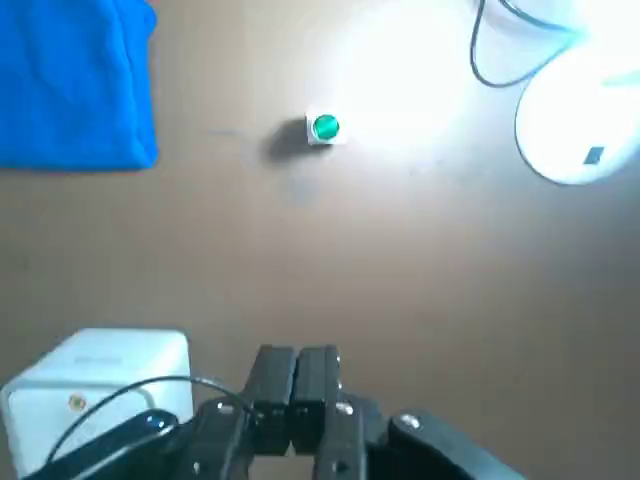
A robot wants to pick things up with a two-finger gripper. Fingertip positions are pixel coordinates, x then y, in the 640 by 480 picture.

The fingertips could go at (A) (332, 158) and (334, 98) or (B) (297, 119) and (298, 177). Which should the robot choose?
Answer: A

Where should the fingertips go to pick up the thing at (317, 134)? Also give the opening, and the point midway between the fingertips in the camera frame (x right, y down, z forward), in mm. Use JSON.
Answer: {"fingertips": [[302, 127], [355, 129]], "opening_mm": 50, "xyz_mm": [6, -108, 362]}

